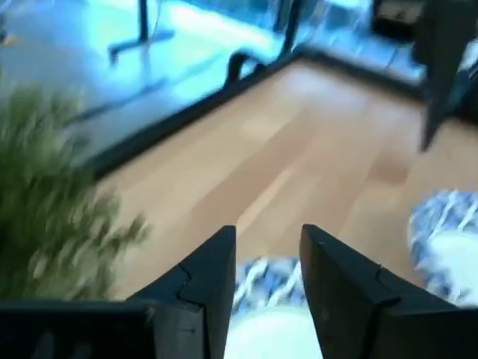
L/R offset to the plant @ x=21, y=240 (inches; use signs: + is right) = -4
